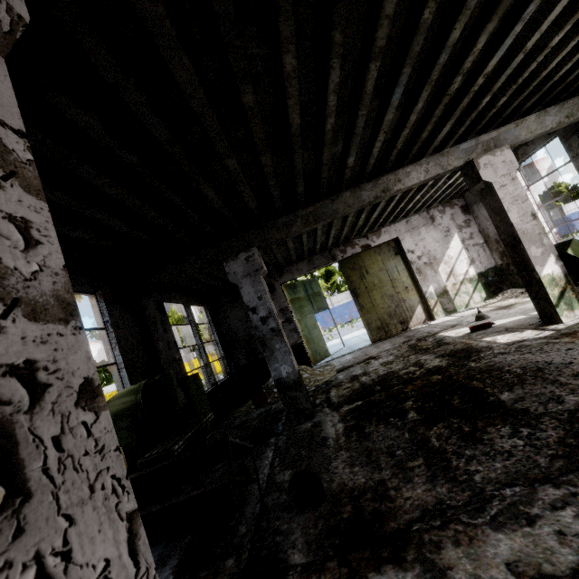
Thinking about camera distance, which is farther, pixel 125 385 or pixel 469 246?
pixel 469 246

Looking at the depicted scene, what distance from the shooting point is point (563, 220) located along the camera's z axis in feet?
103

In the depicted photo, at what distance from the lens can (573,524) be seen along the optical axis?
2.01m

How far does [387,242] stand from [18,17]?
13.0m

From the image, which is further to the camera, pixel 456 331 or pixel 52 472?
pixel 456 331

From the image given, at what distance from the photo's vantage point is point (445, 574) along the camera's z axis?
2.01 metres

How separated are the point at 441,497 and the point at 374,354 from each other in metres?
7.72

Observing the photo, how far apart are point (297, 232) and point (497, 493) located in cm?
546

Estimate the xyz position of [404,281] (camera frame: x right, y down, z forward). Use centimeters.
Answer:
(504, -34, 1265)

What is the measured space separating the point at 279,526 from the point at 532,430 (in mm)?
2938

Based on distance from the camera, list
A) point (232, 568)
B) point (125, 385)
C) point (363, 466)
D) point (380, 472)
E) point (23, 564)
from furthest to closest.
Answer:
point (125, 385) > point (363, 466) > point (380, 472) > point (232, 568) > point (23, 564)

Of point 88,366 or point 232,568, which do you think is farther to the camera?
point 232,568

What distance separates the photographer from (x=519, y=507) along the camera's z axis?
2291 mm

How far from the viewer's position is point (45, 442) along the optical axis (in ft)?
2.30

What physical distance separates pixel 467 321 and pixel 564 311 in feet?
12.1

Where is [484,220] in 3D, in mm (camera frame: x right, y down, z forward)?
(7944, -2820, 11797)

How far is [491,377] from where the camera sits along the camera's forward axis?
4754 millimetres

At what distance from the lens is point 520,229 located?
20.2 feet

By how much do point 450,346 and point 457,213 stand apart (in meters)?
7.58

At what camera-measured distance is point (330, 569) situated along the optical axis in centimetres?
240

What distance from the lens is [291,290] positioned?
43.9 ft

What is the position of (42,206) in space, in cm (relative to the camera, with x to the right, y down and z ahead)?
(-84, -28, 99)

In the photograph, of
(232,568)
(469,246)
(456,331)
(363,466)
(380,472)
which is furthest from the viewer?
(469,246)
